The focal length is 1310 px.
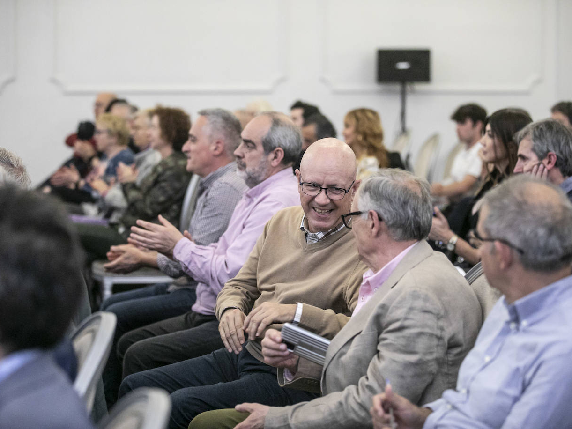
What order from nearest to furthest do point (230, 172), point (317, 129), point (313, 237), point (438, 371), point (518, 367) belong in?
point (518, 367)
point (438, 371)
point (313, 237)
point (230, 172)
point (317, 129)

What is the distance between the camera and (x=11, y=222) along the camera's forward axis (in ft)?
6.01

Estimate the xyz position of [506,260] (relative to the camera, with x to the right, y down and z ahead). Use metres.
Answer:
(0.43, 0.09, 2.53)

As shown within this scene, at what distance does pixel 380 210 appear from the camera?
3256mm

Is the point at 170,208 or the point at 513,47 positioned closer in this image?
the point at 170,208

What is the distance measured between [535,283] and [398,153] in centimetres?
650

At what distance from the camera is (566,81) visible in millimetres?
14974

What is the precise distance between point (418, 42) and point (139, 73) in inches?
125

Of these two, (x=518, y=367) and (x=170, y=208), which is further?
(x=170, y=208)

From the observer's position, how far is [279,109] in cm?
1483

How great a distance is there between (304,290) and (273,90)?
10.9 m

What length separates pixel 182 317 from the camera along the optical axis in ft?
17.9

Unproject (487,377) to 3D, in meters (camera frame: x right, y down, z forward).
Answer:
(0.39, 0.32, 2.54)

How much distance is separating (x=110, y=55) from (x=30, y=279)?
13123 mm

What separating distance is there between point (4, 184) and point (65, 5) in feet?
42.2

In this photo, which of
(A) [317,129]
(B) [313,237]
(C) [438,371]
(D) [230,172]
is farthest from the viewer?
(A) [317,129]

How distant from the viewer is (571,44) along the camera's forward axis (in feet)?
48.8

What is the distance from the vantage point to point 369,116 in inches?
342

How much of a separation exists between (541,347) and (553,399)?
114mm

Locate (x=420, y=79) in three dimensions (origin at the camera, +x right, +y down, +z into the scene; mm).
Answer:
(1453, -1451, 14051)

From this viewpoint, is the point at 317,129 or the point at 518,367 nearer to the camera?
the point at 518,367

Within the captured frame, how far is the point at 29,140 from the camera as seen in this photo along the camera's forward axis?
14.9 meters

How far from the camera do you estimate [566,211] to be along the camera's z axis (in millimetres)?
2468
